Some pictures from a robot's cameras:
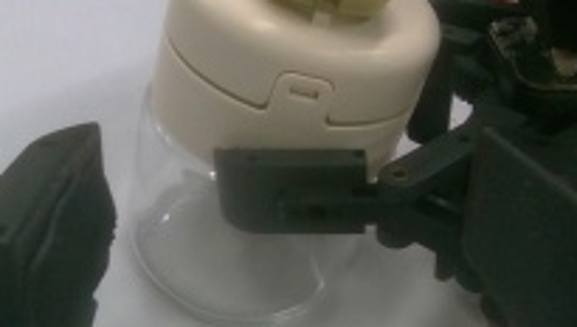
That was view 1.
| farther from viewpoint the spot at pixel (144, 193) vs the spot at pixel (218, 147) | the spot at pixel (144, 193) |
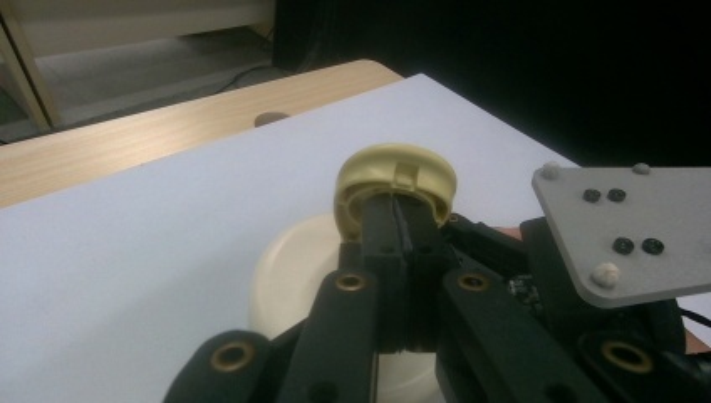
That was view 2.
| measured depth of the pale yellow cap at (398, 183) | 0.114 meters |
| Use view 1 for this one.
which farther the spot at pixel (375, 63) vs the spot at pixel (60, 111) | the spot at pixel (60, 111) |
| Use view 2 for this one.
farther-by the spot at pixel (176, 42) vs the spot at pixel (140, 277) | 1.576 meters |
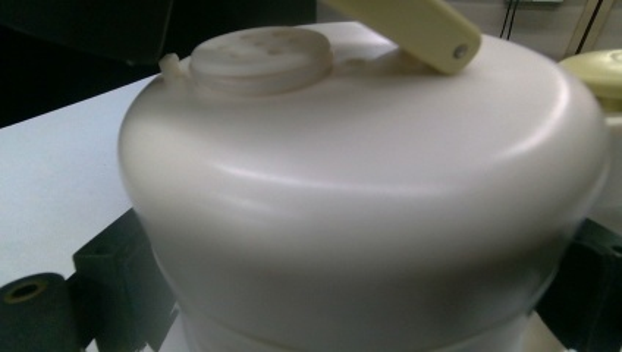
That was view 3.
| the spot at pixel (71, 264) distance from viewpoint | 0.171 meters |
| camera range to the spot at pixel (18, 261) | 0.176 meters |
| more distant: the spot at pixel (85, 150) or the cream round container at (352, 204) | the spot at pixel (85, 150) |
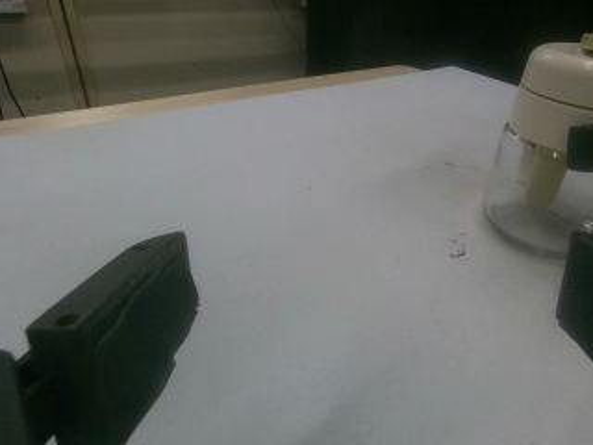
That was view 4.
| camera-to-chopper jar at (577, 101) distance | 0.197 meters |
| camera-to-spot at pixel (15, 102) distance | 1.203 meters |
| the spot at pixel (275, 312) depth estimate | 0.203 meters |
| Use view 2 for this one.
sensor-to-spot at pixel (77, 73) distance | 1.473 meters |
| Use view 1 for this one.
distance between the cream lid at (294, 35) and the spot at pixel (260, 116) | 0.023 meters |
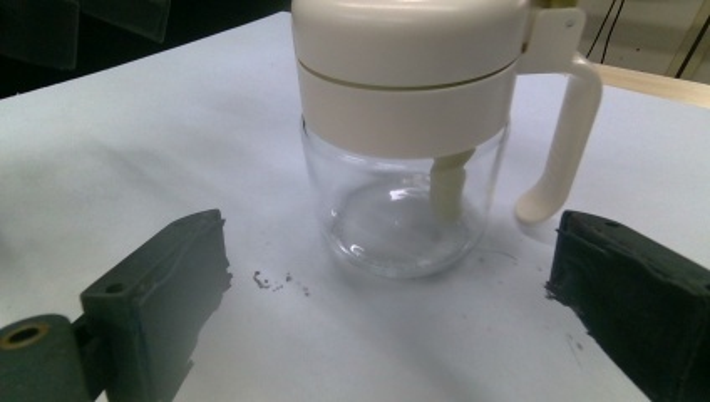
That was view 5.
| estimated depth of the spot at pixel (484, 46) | 0.101 meters |
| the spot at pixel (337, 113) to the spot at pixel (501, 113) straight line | 0.055 meters |
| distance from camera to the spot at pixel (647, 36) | 1.067 meters |
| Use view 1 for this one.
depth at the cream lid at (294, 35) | 0.149 meters |
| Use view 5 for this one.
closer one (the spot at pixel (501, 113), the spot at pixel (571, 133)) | the spot at pixel (501, 113) |
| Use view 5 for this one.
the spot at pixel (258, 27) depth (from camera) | 0.474 meters |
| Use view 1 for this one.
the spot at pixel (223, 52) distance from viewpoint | 0.153 meters |
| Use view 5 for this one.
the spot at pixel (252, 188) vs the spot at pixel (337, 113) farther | the spot at pixel (252, 188) |
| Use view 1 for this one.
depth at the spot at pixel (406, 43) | 0.159 meters |
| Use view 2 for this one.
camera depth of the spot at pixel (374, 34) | 0.966 meters |
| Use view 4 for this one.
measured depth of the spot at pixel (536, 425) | 0.156 meters |
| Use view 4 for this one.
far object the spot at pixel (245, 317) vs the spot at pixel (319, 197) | the spot at pixel (319, 197) |
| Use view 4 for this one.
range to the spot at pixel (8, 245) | 0.237 meters |
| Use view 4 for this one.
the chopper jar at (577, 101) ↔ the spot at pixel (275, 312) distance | 0.191 meters |
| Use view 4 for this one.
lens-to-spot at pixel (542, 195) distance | 0.228 meters |
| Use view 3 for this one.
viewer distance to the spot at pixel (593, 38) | 0.993 meters |
